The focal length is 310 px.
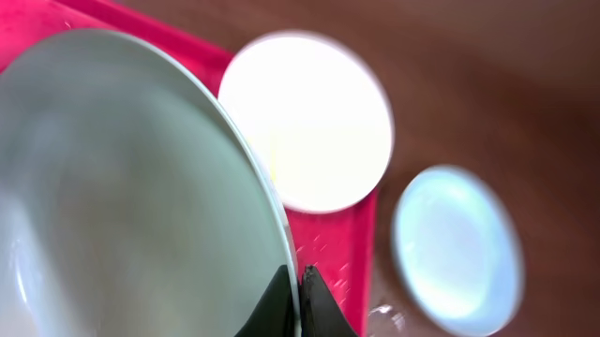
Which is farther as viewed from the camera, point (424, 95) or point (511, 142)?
point (511, 142)

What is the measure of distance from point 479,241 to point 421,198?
0.102 m

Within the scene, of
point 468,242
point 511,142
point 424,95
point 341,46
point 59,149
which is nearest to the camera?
point 59,149

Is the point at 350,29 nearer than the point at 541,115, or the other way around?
the point at 350,29

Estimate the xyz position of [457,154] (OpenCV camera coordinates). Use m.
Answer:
(0.229, -0.018, 0.435)

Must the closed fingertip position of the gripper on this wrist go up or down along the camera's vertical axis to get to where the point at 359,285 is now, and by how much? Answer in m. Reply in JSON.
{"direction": "down", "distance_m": 0.076}

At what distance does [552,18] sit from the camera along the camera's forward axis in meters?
0.497

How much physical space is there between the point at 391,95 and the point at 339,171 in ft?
0.549

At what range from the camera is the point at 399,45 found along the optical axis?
478mm

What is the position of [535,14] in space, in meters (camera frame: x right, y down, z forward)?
(0.390, -0.250, 0.493)

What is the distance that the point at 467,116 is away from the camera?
0.484 metres

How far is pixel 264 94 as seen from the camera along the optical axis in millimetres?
312

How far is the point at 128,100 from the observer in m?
0.122

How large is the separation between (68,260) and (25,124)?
0.068 metres

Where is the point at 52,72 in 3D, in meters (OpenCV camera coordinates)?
(-0.101, -0.039, 0.123)

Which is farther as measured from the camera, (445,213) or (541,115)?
(541,115)

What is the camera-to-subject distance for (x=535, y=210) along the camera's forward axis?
465mm

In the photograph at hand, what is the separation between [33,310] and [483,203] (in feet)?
1.456

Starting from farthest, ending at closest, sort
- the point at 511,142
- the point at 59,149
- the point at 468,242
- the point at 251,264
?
the point at 511,142
the point at 468,242
the point at 59,149
the point at 251,264

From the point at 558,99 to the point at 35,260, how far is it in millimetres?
877

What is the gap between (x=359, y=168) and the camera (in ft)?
1.077

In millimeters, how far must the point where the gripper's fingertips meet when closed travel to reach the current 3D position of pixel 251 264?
22

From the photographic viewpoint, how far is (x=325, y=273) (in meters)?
0.284

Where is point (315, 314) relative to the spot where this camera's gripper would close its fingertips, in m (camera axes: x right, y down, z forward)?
(0.004, -0.004, -0.032)

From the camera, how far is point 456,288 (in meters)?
0.336

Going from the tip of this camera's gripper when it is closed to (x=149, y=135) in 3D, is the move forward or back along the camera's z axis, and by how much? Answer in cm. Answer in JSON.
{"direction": "forward", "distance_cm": 3.1}

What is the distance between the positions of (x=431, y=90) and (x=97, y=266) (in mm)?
475
